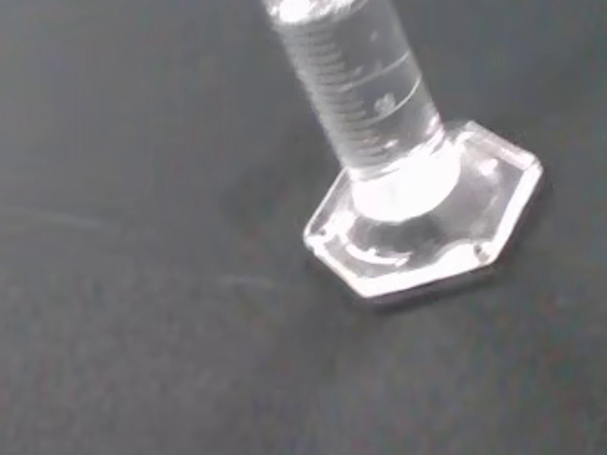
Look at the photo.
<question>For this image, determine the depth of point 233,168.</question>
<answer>approx. 34.3 centimetres</answer>
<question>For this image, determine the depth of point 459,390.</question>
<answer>approx. 24.5 centimetres</answer>
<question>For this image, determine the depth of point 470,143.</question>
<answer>approx. 29.6 centimetres</answer>
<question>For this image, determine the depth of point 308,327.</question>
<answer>approx. 27.8 centimetres</answer>
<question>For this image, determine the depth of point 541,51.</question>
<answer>approx. 32.5 centimetres</answer>
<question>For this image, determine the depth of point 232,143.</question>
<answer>approx. 35.3 centimetres</answer>
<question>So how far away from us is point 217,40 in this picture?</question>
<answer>approx. 40.6 centimetres</answer>
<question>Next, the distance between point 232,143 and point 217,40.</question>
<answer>approx. 6.8 centimetres</answer>
